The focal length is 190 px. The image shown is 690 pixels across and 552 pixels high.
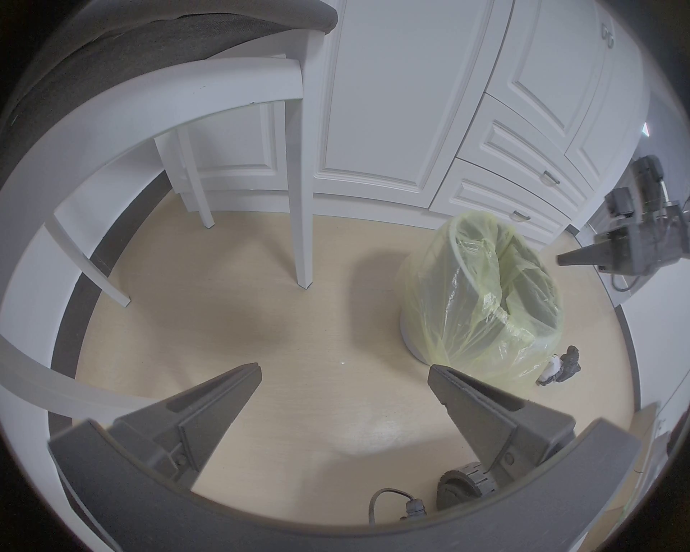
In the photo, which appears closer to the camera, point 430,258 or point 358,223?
point 430,258

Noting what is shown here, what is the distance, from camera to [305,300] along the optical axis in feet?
1.301

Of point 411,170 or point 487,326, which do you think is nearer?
point 487,326

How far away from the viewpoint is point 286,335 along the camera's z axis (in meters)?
0.349

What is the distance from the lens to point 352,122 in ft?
1.091

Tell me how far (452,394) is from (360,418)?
292mm

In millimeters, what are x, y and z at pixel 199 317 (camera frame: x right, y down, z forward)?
(-312, 86, 333)

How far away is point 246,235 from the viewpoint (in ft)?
1.558

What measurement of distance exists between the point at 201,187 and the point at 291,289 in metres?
0.365

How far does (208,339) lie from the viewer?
1.027ft

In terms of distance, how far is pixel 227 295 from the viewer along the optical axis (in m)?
0.372

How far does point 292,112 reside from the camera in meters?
0.143

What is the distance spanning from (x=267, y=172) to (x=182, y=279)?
347 mm

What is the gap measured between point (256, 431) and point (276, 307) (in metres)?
0.241

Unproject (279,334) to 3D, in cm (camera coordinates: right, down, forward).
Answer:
(-12.9, 11.3, 34.7)

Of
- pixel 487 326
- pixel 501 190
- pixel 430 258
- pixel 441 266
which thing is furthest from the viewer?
pixel 501 190

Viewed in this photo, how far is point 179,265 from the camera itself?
1.278ft

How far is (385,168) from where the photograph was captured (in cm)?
43.1

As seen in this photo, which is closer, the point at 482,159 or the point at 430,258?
the point at 430,258

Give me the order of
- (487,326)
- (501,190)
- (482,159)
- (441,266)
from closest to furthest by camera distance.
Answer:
(487,326) < (441,266) < (482,159) < (501,190)

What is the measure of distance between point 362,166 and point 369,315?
364 millimetres

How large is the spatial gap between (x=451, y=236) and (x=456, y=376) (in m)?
0.179

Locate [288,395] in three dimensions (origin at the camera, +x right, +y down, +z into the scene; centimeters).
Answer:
(-10.0, 21.0, 28.7)
